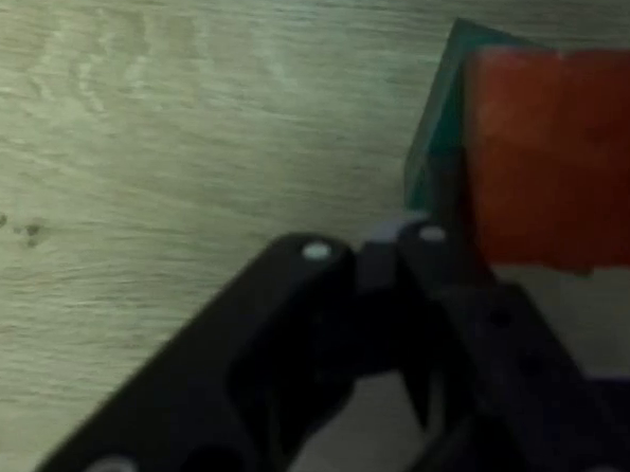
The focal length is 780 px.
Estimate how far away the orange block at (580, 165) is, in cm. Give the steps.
Actual size ≈ 4.0 cm
Edges: (578, 270), (583, 51)
Size in the image = sqrt((583 - 578)^2 + (270 - 51)^2) = 219 px
Depth = focal length * actual size / size in the image = 780 * 4.0 / 219 = 14.2 cm
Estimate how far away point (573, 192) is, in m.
0.14
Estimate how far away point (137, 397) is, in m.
0.09
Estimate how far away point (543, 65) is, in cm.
14.0
